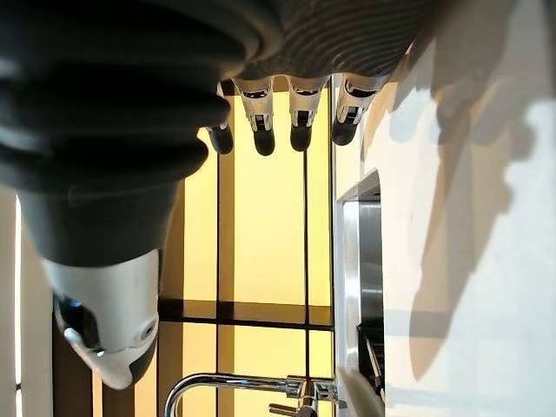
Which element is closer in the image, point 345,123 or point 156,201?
point 156,201

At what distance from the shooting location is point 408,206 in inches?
4.68

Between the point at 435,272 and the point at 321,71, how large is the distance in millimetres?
80

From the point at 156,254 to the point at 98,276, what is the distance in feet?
0.045

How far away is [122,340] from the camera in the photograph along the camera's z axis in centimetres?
7.5

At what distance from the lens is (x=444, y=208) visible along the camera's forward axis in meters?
0.091

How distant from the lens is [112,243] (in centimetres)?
6.3

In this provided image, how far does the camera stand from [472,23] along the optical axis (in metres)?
0.072

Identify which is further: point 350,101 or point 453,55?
point 350,101

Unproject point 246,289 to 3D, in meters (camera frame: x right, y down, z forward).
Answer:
(-0.054, 0.201, 0.814)

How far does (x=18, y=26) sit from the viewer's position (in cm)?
4.3

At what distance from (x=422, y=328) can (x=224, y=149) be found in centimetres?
13.9

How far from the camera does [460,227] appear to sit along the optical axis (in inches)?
3.24

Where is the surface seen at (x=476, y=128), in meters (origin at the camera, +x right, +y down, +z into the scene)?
(0.057, -0.025, 0.074)

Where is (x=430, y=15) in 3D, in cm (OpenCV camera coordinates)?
(5.0, -6.2, 8.3)

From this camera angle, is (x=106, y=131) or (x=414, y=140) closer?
(x=106, y=131)

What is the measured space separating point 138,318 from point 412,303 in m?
0.107

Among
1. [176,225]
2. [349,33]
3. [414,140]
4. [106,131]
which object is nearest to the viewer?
[106,131]

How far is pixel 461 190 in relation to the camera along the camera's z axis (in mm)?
81

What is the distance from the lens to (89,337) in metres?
0.072

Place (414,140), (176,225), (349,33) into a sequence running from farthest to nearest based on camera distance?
(176,225), (414,140), (349,33)

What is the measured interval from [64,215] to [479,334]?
0.107 meters

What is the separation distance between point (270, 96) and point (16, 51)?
9.7cm
